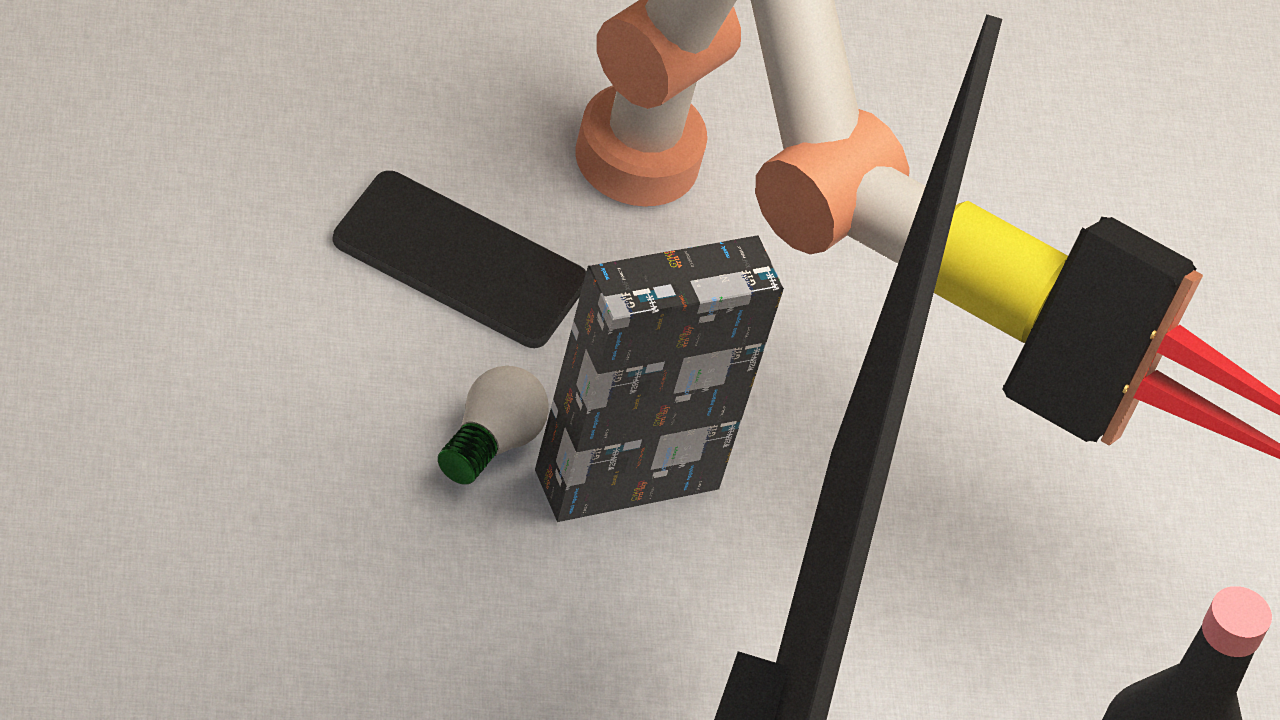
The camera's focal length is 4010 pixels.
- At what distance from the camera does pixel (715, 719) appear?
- 1.92 m.
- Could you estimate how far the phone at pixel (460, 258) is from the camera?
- 2.38 m.
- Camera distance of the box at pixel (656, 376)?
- 2.20 m.
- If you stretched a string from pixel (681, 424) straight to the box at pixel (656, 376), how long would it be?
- 0.06 m.
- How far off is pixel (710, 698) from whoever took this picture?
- 2.22 m.
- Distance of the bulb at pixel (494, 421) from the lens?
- 2.27 m.
